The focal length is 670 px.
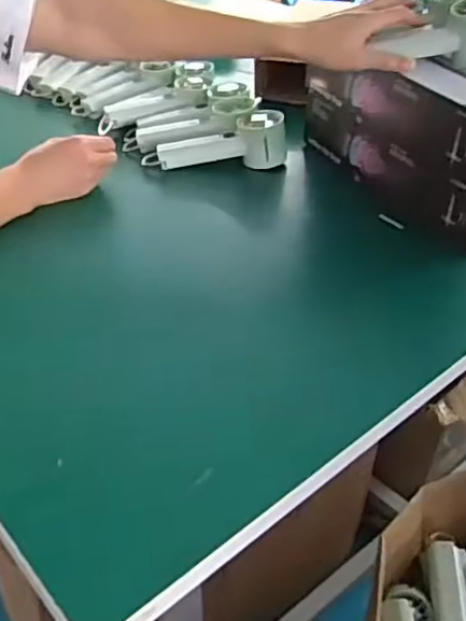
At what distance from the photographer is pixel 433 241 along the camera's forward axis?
75.8 centimetres

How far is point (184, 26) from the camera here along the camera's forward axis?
2.378ft

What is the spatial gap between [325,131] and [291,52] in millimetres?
207

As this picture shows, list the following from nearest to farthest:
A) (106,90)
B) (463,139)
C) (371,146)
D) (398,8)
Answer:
(463,139), (398,8), (371,146), (106,90)

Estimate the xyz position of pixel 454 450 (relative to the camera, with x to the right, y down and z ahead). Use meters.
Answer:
(0.411, 0.258, 1.237)

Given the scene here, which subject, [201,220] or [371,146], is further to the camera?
[201,220]

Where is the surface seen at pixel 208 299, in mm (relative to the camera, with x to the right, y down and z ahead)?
(-35, -16, 963)

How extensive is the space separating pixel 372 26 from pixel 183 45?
214 mm

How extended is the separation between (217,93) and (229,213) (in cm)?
18.4

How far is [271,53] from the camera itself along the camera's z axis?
0.730 m

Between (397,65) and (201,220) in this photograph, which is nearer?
(397,65)

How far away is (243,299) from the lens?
3.191ft

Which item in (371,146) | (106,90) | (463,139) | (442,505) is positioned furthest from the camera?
(106,90)

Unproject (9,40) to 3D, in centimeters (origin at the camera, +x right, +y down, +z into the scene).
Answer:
(-24.5, -29.7, 72.5)

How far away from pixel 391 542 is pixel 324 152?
0.549m

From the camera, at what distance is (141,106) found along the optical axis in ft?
3.275

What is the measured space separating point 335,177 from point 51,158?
1.221 ft

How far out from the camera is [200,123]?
932 millimetres

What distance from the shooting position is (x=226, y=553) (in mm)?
439

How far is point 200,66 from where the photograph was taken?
1.063 m

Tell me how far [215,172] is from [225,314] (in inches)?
8.08

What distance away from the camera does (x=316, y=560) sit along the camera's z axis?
1.096 meters

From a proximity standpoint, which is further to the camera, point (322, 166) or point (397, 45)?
point (322, 166)
